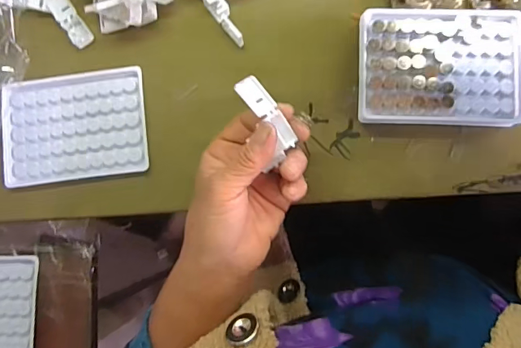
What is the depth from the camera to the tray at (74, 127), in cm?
38.3
